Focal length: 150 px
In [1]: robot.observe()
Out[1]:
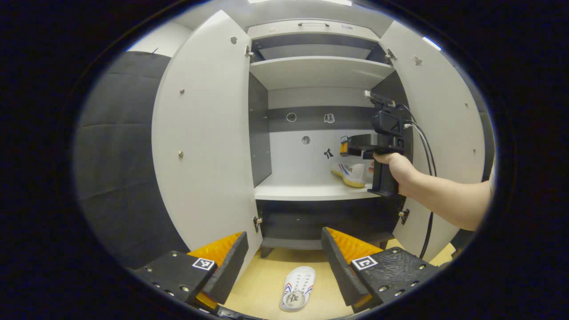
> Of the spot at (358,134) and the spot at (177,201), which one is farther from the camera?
The spot at (358,134) is farther.
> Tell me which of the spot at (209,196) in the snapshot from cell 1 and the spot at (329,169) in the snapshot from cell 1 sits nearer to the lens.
the spot at (209,196) in the snapshot from cell 1
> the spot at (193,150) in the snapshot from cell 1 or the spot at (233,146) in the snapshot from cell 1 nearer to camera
The spot at (193,150) in the snapshot from cell 1 is in front.
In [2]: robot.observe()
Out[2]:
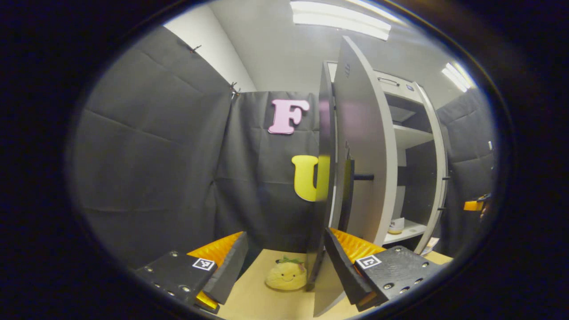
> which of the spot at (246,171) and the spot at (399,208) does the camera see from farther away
The spot at (246,171) is further.
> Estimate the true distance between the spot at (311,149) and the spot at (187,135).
Estimated: 31.8 inches.
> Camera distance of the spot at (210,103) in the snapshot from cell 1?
That's 8.1 inches.
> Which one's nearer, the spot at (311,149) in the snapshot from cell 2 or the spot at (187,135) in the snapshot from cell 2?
The spot at (187,135) in the snapshot from cell 2, it seems.
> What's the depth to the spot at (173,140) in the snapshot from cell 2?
Roughly 22.7 inches.
